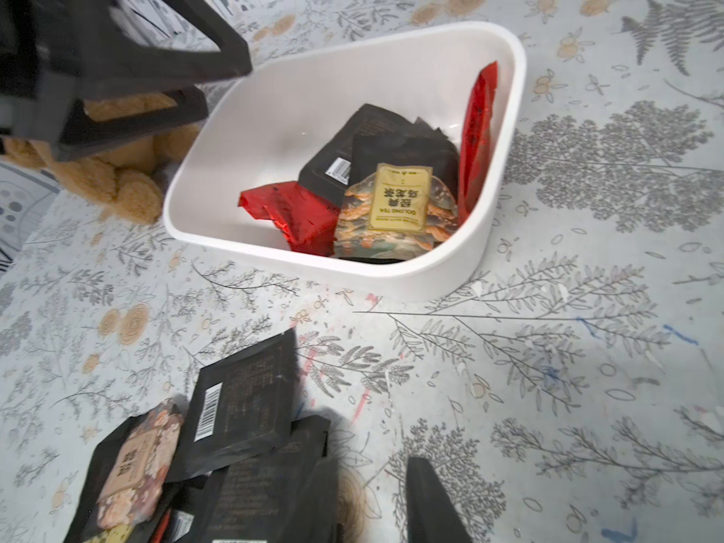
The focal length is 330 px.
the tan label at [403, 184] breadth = 3.6 centimeters
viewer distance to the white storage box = 23.3 centimeters
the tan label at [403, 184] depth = 21.9 centimeters
